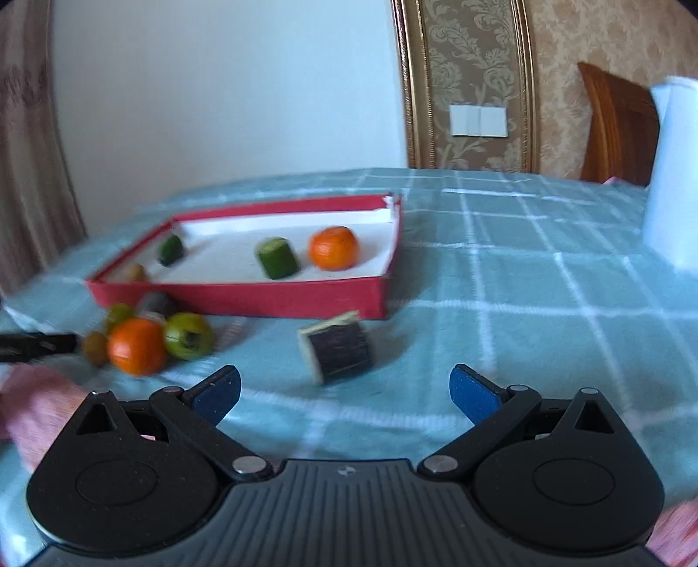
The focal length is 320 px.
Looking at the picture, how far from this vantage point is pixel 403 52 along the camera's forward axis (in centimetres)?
65.5

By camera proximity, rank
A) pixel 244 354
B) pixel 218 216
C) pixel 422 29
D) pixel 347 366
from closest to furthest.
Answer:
pixel 347 366
pixel 244 354
pixel 218 216
pixel 422 29

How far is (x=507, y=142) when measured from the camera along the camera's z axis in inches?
30.76

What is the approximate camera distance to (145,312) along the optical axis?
0.207 meters

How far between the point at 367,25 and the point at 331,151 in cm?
40.2

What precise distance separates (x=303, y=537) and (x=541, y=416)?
0.241 ft

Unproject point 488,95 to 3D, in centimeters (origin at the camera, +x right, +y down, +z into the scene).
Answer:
(39.1, -53.5, 71.6)

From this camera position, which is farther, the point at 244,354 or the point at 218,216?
the point at 218,216

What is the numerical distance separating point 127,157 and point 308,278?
1.002 m

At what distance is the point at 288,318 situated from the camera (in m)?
0.236

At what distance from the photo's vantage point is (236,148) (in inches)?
34.06

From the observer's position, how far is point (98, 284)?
10.20 inches

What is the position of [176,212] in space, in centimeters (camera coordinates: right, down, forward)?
(-33.4, -15.4, 56.8)

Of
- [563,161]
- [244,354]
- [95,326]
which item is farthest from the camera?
[563,161]

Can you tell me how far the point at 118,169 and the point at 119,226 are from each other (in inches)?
19.43

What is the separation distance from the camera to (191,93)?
768 mm

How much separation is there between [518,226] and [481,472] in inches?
14.13

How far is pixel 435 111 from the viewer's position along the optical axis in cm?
74.7

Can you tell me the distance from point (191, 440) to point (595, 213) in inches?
20.99

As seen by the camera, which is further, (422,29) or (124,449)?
(422,29)

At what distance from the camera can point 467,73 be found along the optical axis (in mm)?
687

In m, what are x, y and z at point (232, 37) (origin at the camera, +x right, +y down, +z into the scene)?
(-0.330, -0.733, 0.689)

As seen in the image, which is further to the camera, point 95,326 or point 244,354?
point 95,326
